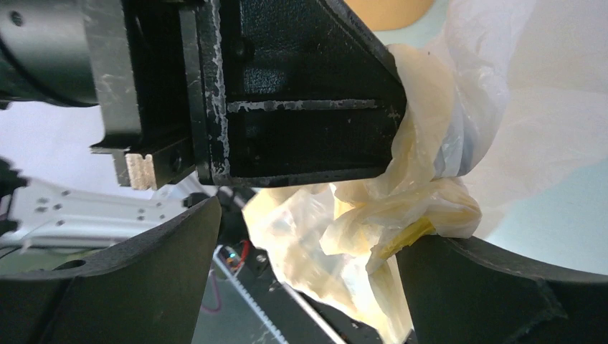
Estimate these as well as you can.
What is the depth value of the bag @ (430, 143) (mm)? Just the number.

98

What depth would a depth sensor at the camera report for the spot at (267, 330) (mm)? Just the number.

512

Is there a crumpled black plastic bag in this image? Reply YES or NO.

NO

